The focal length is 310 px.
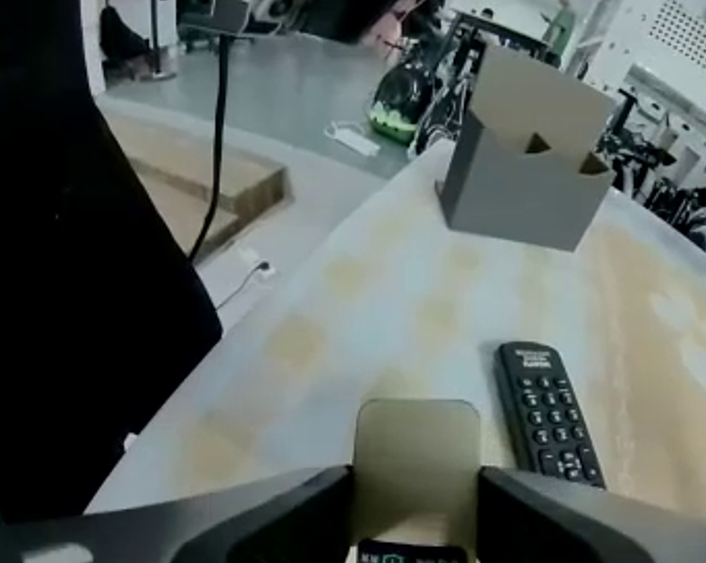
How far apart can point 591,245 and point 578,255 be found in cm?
5.3

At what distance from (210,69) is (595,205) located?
10.678ft

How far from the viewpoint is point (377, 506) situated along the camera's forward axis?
0.078 m

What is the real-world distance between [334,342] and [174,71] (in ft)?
11.151

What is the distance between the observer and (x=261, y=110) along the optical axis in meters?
1.786

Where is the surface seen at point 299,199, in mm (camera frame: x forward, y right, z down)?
(1578, -271, -405)

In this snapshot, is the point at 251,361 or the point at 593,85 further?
the point at 593,85

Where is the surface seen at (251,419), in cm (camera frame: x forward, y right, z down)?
(15.2, -5.4, 6.9)

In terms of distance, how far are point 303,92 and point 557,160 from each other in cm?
230.8

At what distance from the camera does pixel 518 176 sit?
259 mm

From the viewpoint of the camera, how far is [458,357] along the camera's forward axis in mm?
192

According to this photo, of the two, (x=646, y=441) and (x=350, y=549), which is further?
(x=646, y=441)

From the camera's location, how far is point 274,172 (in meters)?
1.451

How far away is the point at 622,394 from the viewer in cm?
18.0

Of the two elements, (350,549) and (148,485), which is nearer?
(350,549)

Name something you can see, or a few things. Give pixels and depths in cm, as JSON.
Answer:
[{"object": "black remote", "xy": [549, 410], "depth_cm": 14.6}]

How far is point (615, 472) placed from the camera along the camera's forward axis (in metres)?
0.136

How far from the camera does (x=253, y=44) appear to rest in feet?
11.154
